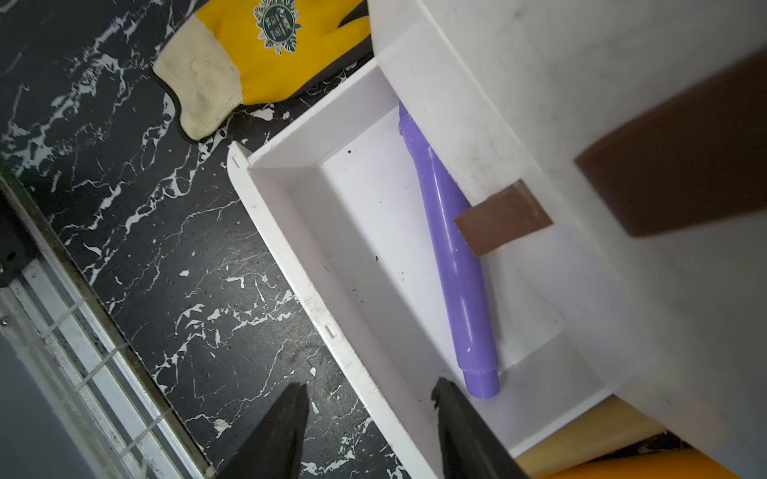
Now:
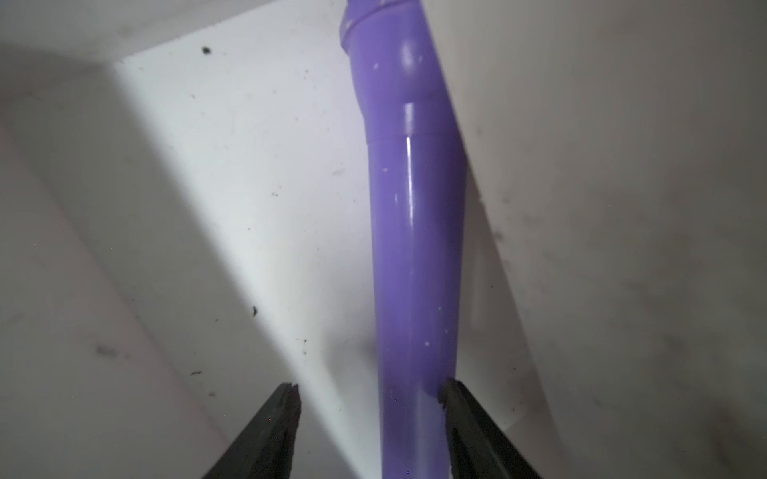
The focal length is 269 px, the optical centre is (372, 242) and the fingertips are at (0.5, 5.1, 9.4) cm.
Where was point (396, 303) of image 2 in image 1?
[441, 239]
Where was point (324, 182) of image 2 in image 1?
[401, 192]
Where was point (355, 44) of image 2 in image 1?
[404, 133]
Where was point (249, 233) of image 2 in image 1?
[371, 221]
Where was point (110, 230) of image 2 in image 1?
[321, 229]
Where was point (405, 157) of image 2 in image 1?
[431, 169]
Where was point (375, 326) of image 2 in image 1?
[434, 253]
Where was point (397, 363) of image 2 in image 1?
[446, 266]
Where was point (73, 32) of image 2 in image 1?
[312, 158]
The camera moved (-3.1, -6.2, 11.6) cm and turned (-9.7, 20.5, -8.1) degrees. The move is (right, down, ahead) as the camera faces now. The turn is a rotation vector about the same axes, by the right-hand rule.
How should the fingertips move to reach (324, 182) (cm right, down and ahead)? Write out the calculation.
Match in image 1: (401, 192)
Lens distortion: small
Corrected for the turn = (401, 192) rotated by (9.7, -20.5, 8.1) degrees = (313, 139)
Parallax in y = 139 - 182 = -43 px
Pixels from centre = 139 - 242 = -103 px
Depth = (focal length * move down - pixels from centre * move ahead) / parallax = (269 * (-6.2) - (-103) * 11.6) / (-43) = (-1667.8 - (-1194.8)) / (-43) = -473 / (-43) = 11.0 cm
Right of the camera = (x - centre x) * depth / focal length = (324 - 372) * 11.0 / 269 = -2.0 cm
Down from the camera = (y - centre y) * depth / focal length = (182 - 242) * 11.0 / 269 = -2.5 cm
Offset = (right, down, depth) - fingertips = (-2.0, -2.5, 11.0) - (0.5, 5.1, 9.4) = (-2.5, -7.6, 1.6) cm
Between the fingers? no
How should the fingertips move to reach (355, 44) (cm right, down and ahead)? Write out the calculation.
Match in image 1: (404, 133)
Lens distortion: small, but non-square pixels can throw off triangulation
Depth ~ 8.0 cm
Right of the camera ~ -0.5 cm
Down from the camera ~ -5.5 cm
Offset = (right, down, depth) - fingertips = (-0.5, -5.5, 8.0) - (0.5, 5.1, 9.4) = (-1.0, -10.6, -1.4) cm
Between the fingers? no
